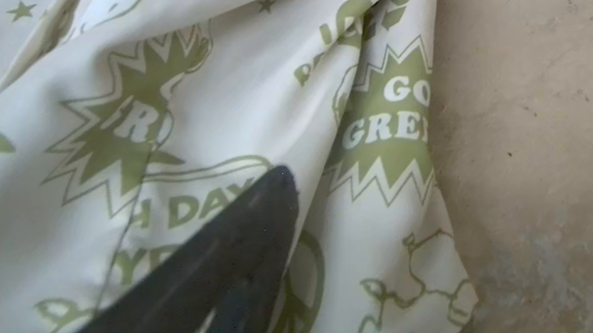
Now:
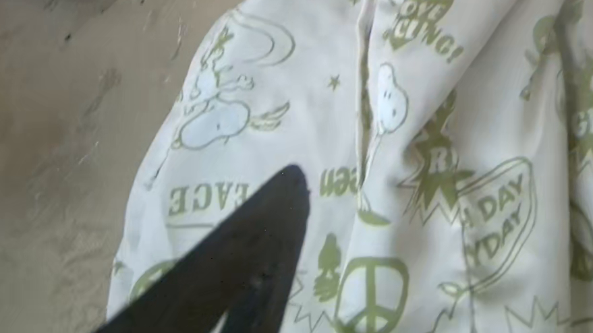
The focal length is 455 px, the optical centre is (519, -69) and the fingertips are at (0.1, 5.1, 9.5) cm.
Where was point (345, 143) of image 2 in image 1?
out of view
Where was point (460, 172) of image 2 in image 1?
[162, 154]
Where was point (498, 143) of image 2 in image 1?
[238, 129]
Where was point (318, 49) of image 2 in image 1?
out of view
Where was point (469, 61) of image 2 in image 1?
out of view
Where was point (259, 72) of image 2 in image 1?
out of view
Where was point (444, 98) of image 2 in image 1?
[195, 25]
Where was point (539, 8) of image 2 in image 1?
out of view
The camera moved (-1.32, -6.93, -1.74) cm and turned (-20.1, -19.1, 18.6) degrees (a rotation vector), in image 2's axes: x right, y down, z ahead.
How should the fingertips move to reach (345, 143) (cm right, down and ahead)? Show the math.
In image 1: out of view, so can't triangulate
Depth ≈ 23.6 cm
Right of the camera ≈ -9.1 cm
Down from the camera ≈ 10.3 cm
From the fingertips = (right, down, depth) − fingertips = (-9.1, 10.3, 23.6) − (0.1, 5.1, 9.5) = (-9.2, 5.2, 14.1) cm
Between the fingers? no
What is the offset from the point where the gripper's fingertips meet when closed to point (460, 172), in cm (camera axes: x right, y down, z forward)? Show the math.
In image 1: (162, 154)
Lens distortion: small
Corrected for the turn = (162, 154) rotated by (20.1, 19.1, -18.6) degrees = (427, 17)
Disparity in y = 17 − 172 = -155 px
Pixels from centre = 17 − (-69) = 86 px
Depth = (focal length × move down − pixels from centre × move ahead) ÷ disparity = (455 × (-6.93) − 86 × (-1.74)) ÷ (-155) = (-3153.15 − (-149.64)) ÷ (-155) = -3003.51 ÷ (-155) = 19.4 cm
Right of the camera ≈ -2.5 cm
Down from the camera ≈ 9.6 cm
From the fingertips = (right, down, depth) − fingertips = (-2.5, 9.6, 19.4) − (0.1, 5.1, 9.5) = (-2.6, 4.5, 9.9) cm
Between the fingers? no
